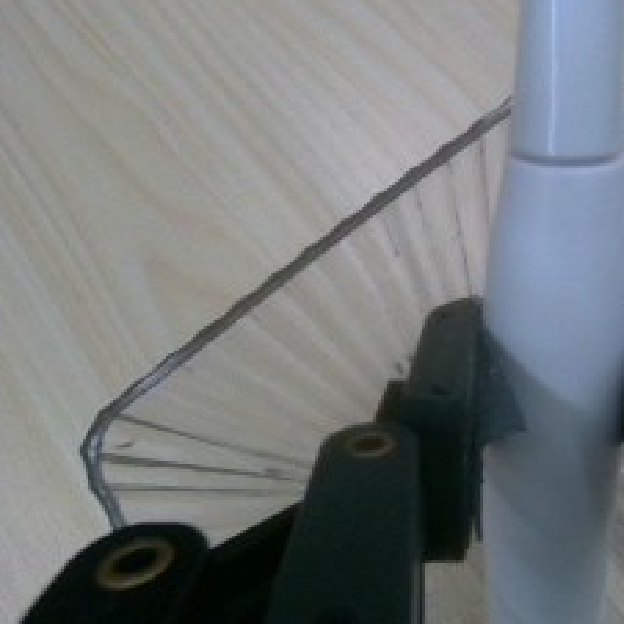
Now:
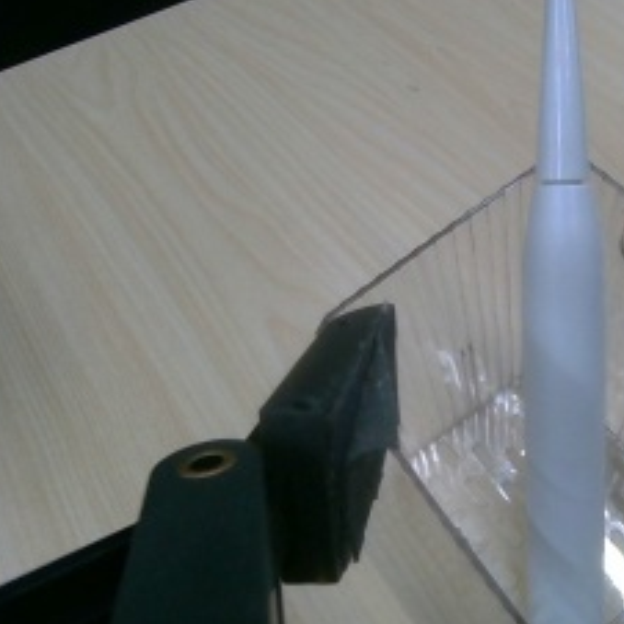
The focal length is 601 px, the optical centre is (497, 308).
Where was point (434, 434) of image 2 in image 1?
hidden
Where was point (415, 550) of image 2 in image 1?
hidden
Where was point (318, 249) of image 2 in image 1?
[214, 153]
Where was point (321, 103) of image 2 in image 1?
out of view
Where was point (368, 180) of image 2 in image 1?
[284, 44]
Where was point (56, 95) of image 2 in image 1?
out of view
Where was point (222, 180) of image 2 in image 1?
[72, 39]
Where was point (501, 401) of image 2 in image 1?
hidden
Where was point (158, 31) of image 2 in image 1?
out of view
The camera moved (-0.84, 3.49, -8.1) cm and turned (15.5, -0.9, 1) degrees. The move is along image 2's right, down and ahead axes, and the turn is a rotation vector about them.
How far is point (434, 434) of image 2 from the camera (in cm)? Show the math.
In image 1: hidden, so can't triangulate
Depth by eye ≈ 24.2 cm
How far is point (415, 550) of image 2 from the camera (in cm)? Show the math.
In image 1: hidden, so can't triangulate
Depth by eye ≈ 22.5 cm
